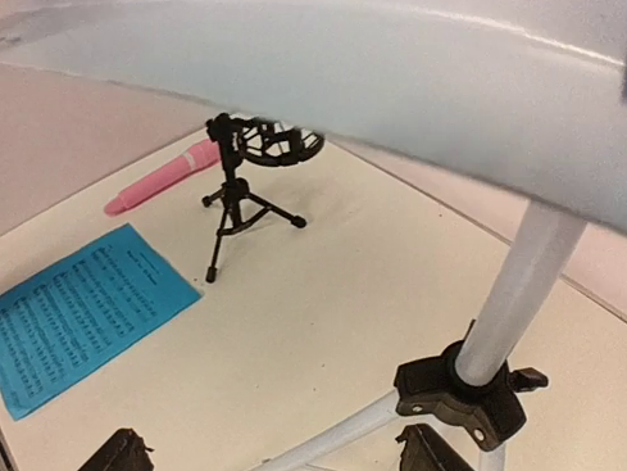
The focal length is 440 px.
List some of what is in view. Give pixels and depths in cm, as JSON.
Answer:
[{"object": "small black tripod mic stand", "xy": [234, 194], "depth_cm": 57.9}, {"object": "pink microphone", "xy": [163, 182], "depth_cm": 70.8}]

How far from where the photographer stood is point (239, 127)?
49.2cm

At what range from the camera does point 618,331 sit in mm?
514

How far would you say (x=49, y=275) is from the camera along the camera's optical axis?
581 mm

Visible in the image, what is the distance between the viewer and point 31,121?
0.592 meters

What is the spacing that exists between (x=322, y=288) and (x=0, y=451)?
0.465 meters

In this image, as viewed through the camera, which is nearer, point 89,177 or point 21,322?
point 21,322

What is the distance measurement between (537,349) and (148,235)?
22.73 inches

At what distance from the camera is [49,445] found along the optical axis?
399mm

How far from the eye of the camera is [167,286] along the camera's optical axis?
57.3 cm

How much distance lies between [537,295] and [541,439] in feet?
1.264

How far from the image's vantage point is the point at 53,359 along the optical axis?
48.0 cm

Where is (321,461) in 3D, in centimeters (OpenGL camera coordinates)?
(1.1, -23.2, -41.4)

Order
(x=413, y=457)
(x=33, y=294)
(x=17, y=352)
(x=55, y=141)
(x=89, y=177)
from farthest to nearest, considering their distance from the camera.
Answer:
(x=89, y=177), (x=55, y=141), (x=33, y=294), (x=17, y=352), (x=413, y=457)

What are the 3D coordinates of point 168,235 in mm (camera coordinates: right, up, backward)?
(-219, 0, -643)

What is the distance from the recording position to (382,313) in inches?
21.58

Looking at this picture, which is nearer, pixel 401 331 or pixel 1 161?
pixel 401 331

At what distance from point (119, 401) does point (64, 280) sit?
22.7 cm
